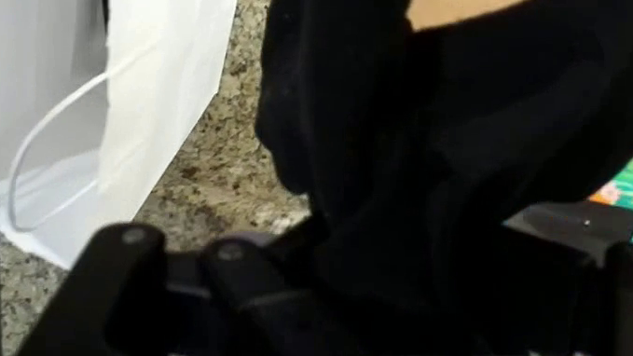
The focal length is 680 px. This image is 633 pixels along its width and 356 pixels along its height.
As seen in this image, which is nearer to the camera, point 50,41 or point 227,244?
point 227,244

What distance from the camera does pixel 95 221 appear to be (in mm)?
446

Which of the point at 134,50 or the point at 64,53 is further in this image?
the point at 64,53

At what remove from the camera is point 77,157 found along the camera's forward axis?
0.587 m

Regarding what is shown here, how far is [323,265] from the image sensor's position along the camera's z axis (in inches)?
4.81

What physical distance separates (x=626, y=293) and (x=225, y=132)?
0.688 meters

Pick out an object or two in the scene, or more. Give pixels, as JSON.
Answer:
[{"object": "black sock", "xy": [460, 121]}]

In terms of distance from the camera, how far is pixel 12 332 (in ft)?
2.683

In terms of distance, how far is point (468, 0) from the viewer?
0.677 meters

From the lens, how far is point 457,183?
125 mm

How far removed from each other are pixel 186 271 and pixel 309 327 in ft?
0.099

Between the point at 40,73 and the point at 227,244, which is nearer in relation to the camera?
the point at 227,244

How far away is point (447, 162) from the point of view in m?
0.127

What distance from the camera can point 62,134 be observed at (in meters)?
0.604

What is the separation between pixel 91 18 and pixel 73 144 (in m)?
0.174

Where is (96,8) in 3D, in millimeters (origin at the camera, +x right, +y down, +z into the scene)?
(-235, -181, 708)

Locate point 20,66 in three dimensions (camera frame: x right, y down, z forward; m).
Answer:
(-0.245, -0.092, 0.543)

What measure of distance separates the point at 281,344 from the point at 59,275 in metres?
0.732
